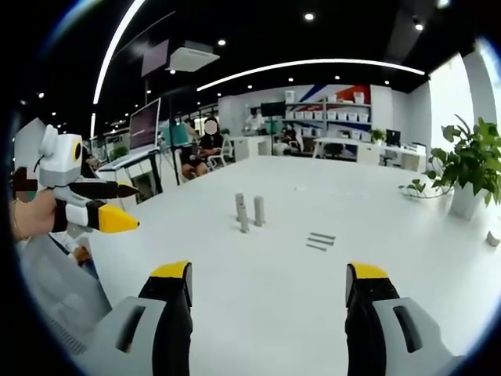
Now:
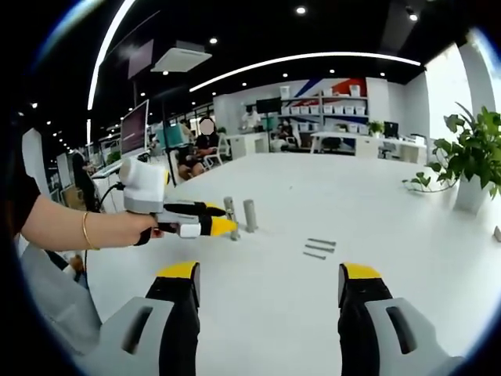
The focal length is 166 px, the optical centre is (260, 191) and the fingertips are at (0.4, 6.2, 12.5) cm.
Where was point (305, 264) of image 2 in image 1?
[308, 256]
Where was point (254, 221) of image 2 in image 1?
[262, 216]
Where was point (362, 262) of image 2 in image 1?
[366, 259]
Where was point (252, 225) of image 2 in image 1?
[260, 219]
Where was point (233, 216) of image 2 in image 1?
[244, 211]
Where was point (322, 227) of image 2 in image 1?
[323, 224]
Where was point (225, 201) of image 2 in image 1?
[236, 197]
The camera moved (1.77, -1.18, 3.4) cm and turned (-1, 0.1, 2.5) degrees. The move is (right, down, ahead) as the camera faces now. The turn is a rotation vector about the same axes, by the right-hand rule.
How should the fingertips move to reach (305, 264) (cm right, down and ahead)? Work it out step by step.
In image 1: (308, 256)
Lens distortion: too large to triangulate
Depth: about 23.1 cm
Right of the camera: about 6.9 cm
Down from the camera: about 11.3 cm
From the fingertips = (right, down, depth) - fingertips = (6.9, 11.3, 23.1) - (0.4, 6.2, 12.5) = (6.5, 5.1, 10.6) cm
Between the fingers? no
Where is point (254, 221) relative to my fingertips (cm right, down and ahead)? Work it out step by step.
In image 1: (262, 216)
Lens distortion: small
Without the rotation = (262, 216) rotated by (1, -0.1, -2.5) degrees = (263, 213)
Shift in x = 263 - 254 = 9 px, too small to triangulate
Depth: about 32.1 cm
Right of the camera: about -1.3 cm
Down from the camera: about 5.9 cm
From the fingertips = (right, down, depth) - fingertips = (-1.3, 5.9, 32.1) - (0.4, 6.2, 12.5) = (-1.7, -0.3, 19.6) cm
Between the fingers? no
